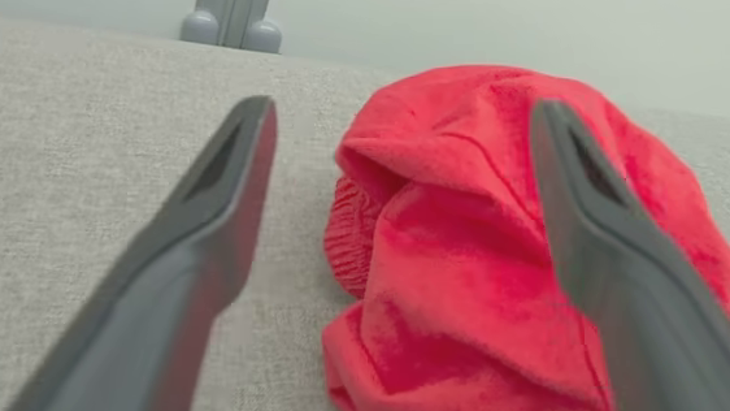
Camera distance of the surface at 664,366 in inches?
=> 2.6
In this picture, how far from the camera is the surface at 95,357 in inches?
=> 2.6
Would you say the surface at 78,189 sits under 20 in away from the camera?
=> yep
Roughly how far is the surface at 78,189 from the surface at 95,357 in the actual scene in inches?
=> 8.2
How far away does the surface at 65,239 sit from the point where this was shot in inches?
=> 9.3
